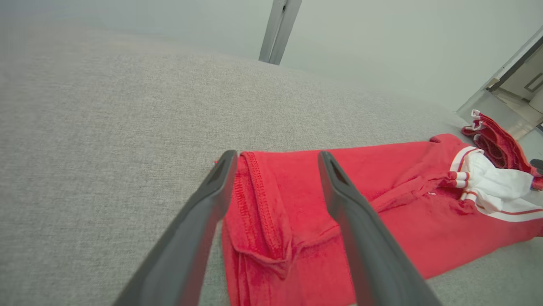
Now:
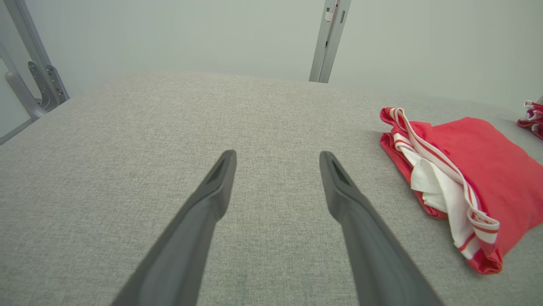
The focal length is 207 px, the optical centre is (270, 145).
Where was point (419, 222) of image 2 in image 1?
hidden
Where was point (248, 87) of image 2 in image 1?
[167, 65]
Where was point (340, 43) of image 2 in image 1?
[298, 14]
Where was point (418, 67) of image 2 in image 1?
[374, 54]
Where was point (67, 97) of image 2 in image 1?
out of view
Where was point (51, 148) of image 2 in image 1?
out of view
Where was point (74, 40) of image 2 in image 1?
out of view
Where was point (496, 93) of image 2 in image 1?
[437, 88]
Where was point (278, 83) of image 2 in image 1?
[214, 62]
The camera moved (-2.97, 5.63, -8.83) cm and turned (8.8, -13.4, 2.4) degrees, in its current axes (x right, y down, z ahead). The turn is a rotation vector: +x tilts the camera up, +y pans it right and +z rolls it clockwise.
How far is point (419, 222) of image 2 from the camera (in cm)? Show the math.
Same point in image 1: hidden, so can't triangulate
Depth by eye ≈ 20.3 cm
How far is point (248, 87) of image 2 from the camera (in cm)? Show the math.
Same point in image 1: (167, 65)
Lens distortion: small
With the camera's turn undone = (167, 65) rotated by (-8.8, 13.4, -2.4) degrees = (223, 108)
Shift in x = 223 − 248 = -25 px
Pixels from centre = 223 − 270 = -47 px
Depth = (focal length × move right − pixels from centre × move ahead) / shift = (207 × (-2.97) − (-47) × (-8.83)) / (-25) = (-614.79 − 415.01) / (-25) = -1029.8 / (-25) = 41.2 cm
